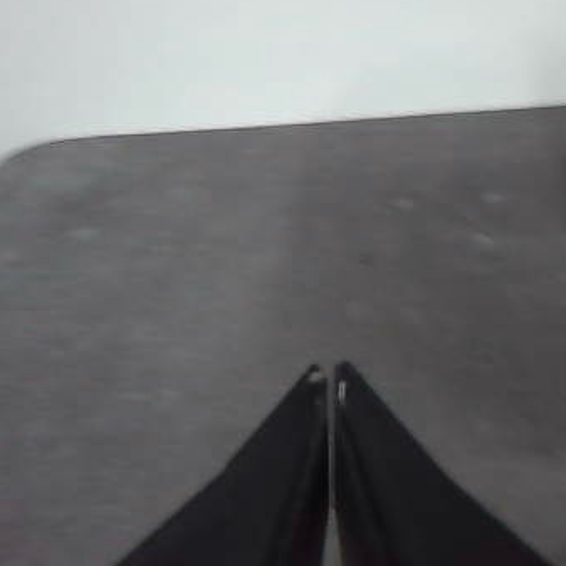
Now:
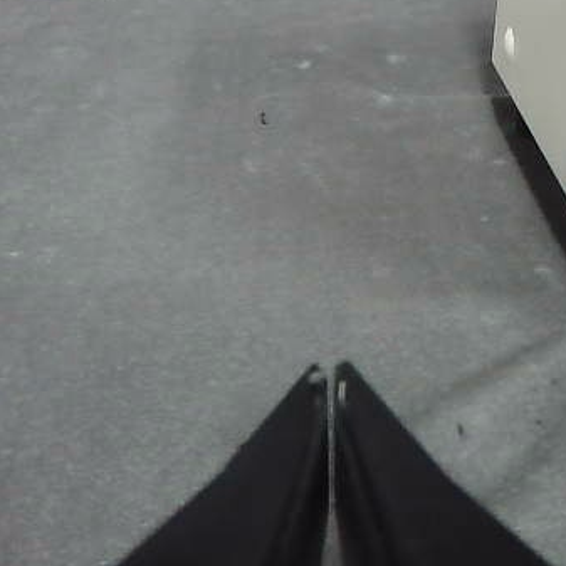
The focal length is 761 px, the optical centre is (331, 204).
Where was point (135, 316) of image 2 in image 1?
hidden
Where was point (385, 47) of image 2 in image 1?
[484, 187]
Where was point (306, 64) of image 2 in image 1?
[408, 204]
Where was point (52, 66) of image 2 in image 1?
[174, 206]
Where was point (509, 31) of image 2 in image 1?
out of view
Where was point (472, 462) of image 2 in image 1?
out of view
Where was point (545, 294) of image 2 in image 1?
out of view
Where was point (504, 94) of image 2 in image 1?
out of view
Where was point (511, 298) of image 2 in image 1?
out of view
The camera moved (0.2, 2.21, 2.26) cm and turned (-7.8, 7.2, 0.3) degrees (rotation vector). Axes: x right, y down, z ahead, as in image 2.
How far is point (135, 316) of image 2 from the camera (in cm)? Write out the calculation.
Same point in image 1: hidden, so can't triangulate
Depth by eye ~ 31.4 cm
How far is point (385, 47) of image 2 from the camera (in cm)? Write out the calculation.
Same point in image 1: (484, 187)
Lens distortion: small
Without the rotation = (484, 187) rotated by (7.8, -7.2, -0.3) degrees = (387, 83)
Parallax in y = 83 - 47 = 36 px
Pixels from centre = 83 - 204 = -121 px
Depth = (focal length * move down - pixels from centre * move ahead) / parallax = (761 * 2.21 - (-121) * 2.26) / 36 = (1681.81 - (-273.46)) / 36 = 1955.27 / 36 = 54.3 cm
